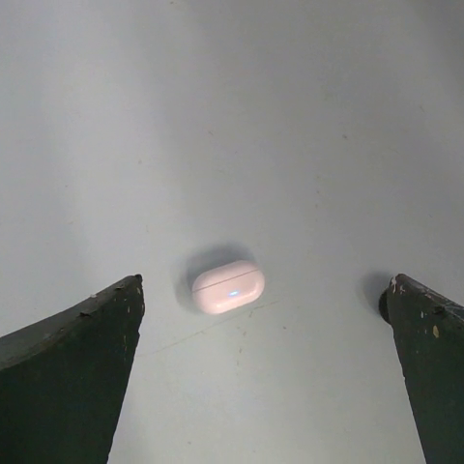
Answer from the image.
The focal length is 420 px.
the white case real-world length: 2.7 in
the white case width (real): 1.6 in
